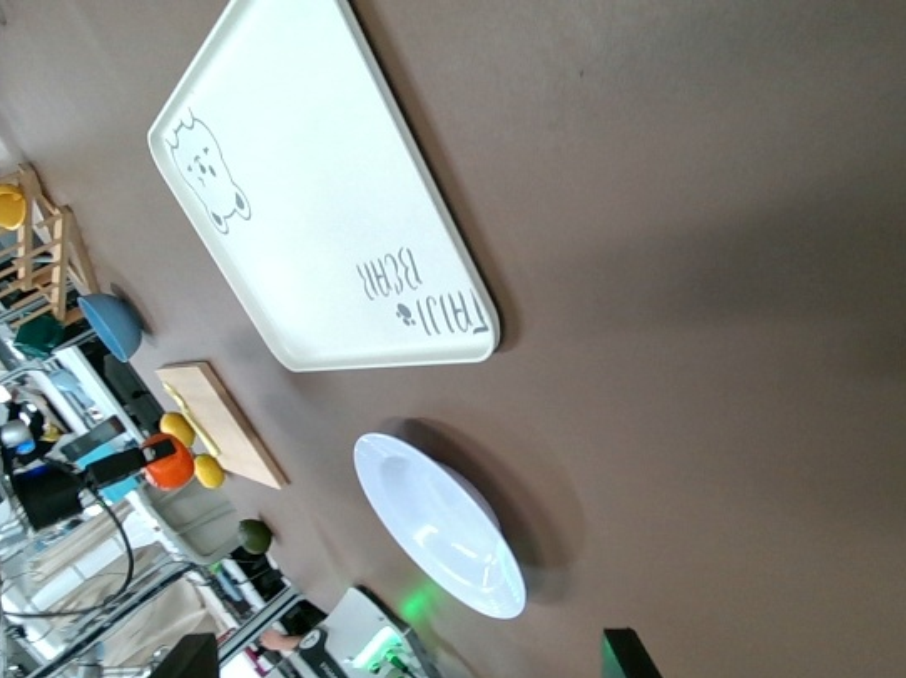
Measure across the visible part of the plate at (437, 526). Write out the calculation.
Real size ~ 21.3 cm
Opposite edges: (367, 434), (517, 613)
Apparent size = sqrt((517 - 367)**2 + (613 - 434)**2) = 234 px
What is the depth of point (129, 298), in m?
1.11
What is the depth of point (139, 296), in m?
1.05
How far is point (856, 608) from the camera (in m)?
0.34
